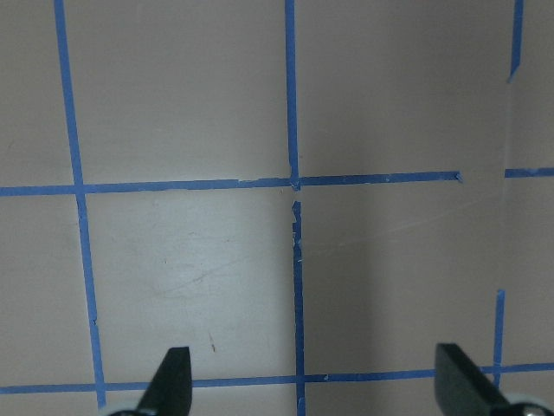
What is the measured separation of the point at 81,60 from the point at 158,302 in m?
0.280

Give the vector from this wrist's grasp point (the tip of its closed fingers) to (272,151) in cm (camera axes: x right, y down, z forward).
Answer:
(-2.0, -12.2, 28.5)

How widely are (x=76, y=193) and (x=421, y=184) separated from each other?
388 mm

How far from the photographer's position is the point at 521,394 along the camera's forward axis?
0.499 metres

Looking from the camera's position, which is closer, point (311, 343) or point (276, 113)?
point (276, 113)

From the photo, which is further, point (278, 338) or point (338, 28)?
point (278, 338)

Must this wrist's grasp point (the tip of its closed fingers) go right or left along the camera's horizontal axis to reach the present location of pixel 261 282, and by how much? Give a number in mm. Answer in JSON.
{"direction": "left", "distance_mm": 33}

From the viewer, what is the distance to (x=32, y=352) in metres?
0.476

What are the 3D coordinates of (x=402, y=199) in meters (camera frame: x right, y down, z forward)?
(0.140, -0.011, 0.457)

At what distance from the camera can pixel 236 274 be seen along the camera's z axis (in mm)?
467

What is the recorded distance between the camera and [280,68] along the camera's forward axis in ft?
1.417

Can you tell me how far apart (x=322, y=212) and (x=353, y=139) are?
0.089m

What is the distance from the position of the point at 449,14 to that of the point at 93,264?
48.1cm

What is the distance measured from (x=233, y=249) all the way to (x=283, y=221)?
66mm

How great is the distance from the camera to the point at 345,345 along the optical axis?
48.3 centimetres

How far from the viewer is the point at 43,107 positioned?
43.2 cm

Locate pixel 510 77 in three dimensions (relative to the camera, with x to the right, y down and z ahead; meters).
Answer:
(0.253, -0.145, 0.439)

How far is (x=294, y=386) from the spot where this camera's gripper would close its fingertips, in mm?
366

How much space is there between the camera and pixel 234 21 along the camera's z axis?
1.389 feet

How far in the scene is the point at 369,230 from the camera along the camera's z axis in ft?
1.516

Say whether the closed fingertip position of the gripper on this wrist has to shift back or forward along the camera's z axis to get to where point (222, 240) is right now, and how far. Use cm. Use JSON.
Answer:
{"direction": "forward", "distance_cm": 30.0}

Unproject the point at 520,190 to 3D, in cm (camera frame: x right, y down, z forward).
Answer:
(27.6, -2.2, 45.9)

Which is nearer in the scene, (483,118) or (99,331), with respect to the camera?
(483,118)

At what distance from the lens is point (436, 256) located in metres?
0.469

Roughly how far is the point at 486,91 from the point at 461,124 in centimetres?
4.3
